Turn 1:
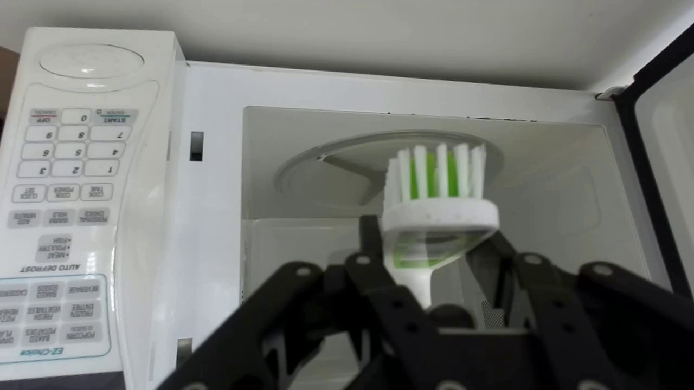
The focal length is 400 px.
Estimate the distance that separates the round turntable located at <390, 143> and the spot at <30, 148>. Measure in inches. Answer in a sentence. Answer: It's about 11 in.
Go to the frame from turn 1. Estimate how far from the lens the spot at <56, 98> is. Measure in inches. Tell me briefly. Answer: About 10 in.
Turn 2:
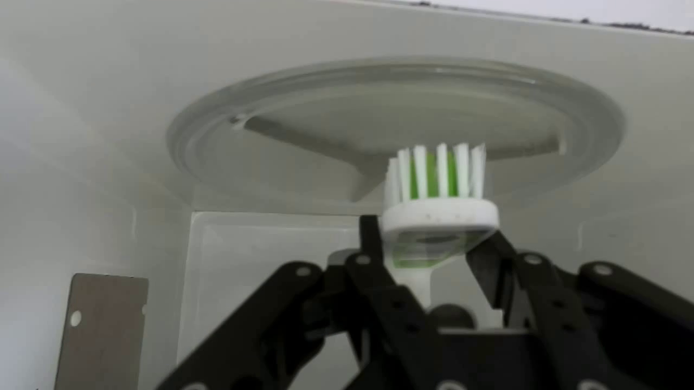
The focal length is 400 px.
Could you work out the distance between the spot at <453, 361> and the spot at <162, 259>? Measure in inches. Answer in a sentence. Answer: The distance is about 12 in.
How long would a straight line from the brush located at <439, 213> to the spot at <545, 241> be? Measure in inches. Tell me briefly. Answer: Around 12 in, point to point.
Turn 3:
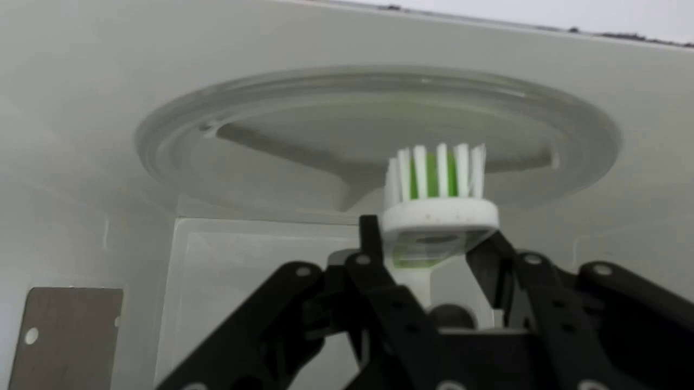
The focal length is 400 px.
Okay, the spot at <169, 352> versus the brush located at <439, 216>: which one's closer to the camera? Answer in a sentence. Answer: The brush located at <439, 216> is closer.
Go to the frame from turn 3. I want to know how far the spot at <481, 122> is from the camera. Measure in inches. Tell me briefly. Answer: 7 in from the camera.
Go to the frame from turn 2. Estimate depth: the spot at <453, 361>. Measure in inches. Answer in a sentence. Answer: Its depth is about 3 in.
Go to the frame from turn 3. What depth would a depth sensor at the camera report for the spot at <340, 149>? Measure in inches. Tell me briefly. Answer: 8 in.
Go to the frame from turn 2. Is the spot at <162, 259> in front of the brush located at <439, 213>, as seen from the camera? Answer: Nope.
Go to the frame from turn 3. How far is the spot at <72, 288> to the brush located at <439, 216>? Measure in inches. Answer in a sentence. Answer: It comes to 8 in.
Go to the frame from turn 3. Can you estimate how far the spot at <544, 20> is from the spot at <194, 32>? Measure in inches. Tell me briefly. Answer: Best guess: 4 in.
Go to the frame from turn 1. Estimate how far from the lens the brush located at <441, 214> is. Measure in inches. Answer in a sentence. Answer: That's 6 in.
